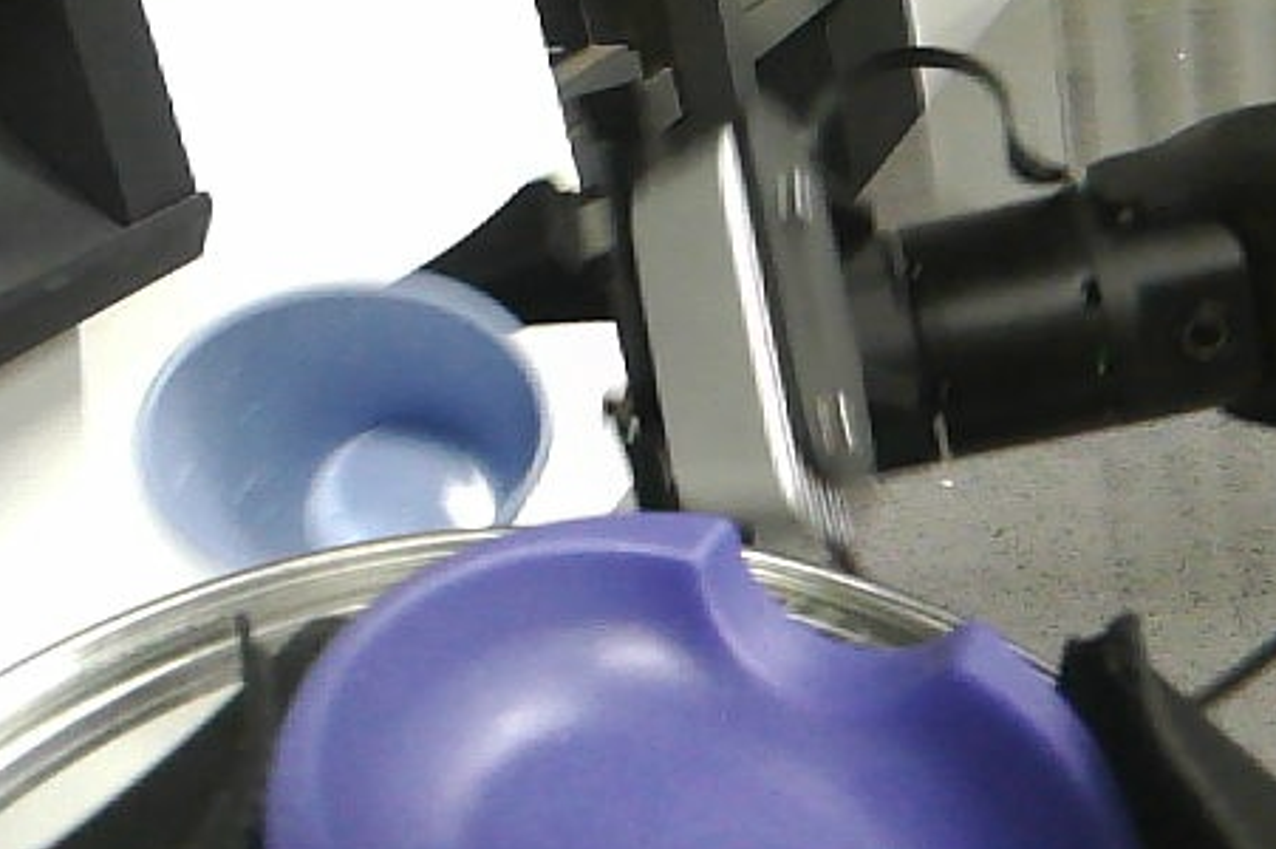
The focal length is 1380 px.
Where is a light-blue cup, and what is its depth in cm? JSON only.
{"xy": [332, 417], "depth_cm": 34.0}
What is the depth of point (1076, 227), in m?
0.32
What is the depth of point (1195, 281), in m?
0.30
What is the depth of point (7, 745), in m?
0.16
